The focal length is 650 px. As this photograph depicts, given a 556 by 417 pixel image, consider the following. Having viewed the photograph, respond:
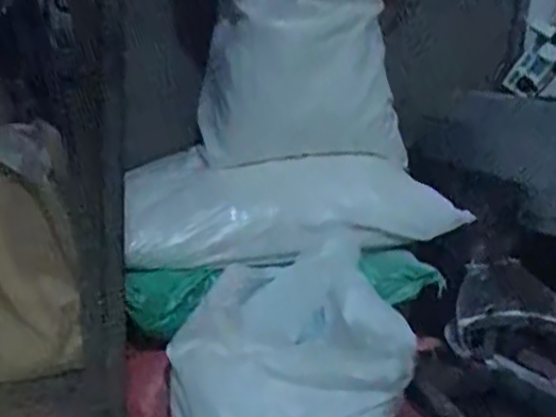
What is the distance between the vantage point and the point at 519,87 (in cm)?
162.0

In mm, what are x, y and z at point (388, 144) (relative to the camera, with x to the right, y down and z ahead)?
(211, -123, 1247)

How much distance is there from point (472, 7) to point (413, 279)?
742 millimetres

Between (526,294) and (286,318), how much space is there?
63.7cm

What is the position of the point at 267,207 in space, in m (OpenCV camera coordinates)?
(-0.018, -0.001, 1.129)

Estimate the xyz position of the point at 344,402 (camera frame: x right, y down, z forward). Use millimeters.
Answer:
(93, 270, 909)

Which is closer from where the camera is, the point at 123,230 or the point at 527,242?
the point at 123,230

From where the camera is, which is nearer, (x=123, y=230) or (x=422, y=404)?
(x=123, y=230)

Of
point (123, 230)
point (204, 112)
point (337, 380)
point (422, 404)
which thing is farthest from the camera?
point (422, 404)

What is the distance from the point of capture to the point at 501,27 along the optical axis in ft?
5.382

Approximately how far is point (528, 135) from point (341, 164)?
2.444 feet

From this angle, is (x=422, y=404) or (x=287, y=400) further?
(x=422, y=404)

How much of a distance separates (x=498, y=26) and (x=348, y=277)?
2.945ft

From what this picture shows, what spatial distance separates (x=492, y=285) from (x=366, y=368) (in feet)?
2.095

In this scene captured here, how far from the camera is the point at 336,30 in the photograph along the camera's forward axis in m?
1.174

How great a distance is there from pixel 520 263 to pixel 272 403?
29.46 inches

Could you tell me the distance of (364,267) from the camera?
115.6cm

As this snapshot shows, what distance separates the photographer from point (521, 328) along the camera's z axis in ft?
4.826

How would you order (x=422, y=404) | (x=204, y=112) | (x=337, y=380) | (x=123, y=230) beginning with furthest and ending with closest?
(x=422, y=404) > (x=204, y=112) > (x=123, y=230) > (x=337, y=380)

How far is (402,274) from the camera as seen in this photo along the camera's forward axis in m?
1.205

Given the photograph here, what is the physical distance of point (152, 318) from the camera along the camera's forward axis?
105.6cm

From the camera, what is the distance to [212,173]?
1.184m

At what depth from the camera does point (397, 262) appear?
3.918 feet
